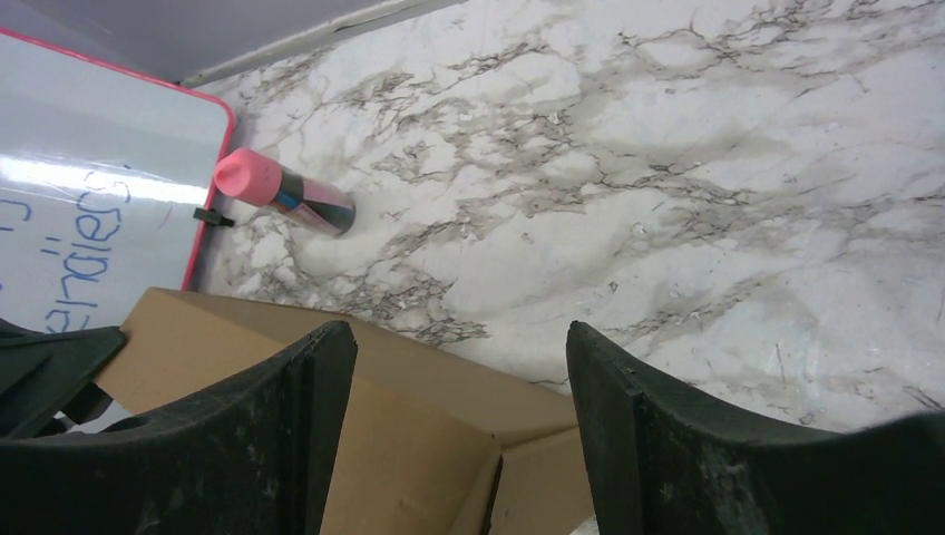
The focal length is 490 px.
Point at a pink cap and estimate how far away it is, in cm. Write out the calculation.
Location: (247, 173)
Edge pixels: (239, 198), (256, 152)
Size in the image = sqrt((256 - 239)**2 + (198 - 152)**2) = 49 px
Physical size ~ 3.9 cm
Depth = focal length * physical size / size in the image = 490 * 3.9 / 49 = 39.0 cm
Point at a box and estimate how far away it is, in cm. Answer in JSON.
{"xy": [460, 459], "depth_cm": 16.1}
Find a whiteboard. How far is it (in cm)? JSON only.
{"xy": [113, 139], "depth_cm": 53.3}
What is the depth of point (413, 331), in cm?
41.9
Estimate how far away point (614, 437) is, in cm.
9.6
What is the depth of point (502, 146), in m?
0.417
